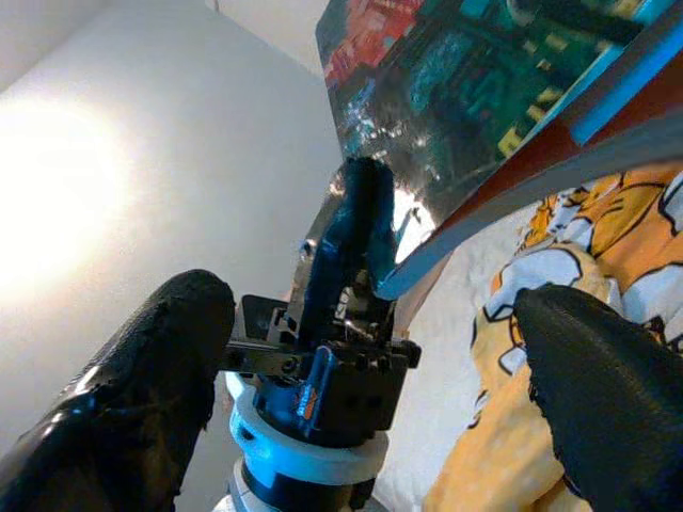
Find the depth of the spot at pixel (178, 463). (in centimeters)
Approximately 7.1 cm.
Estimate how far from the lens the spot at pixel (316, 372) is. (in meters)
About 0.151 m.
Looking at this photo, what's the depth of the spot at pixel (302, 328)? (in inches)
It's 6.3 in away.
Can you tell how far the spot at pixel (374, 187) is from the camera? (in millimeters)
Its depth is about 158 mm.
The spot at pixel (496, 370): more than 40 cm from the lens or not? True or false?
True
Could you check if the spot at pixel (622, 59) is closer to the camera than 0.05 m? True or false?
False
